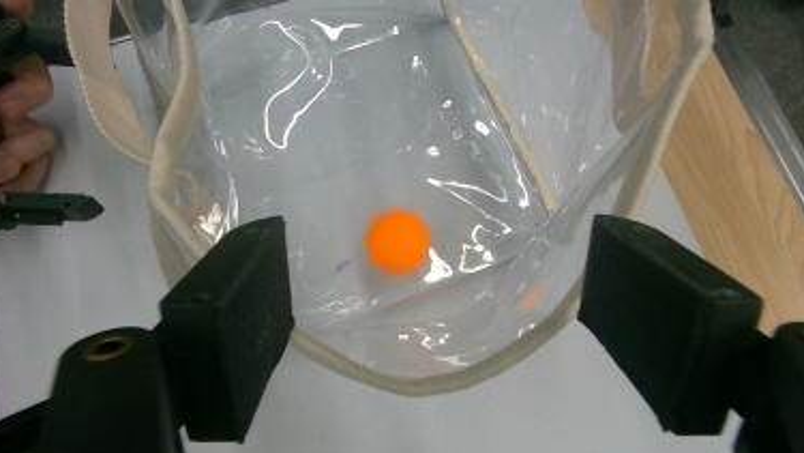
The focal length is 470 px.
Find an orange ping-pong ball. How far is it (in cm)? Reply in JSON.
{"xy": [397, 232], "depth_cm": 31.8}
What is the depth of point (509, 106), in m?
0.34
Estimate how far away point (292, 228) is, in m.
0.33
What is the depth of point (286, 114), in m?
0.35
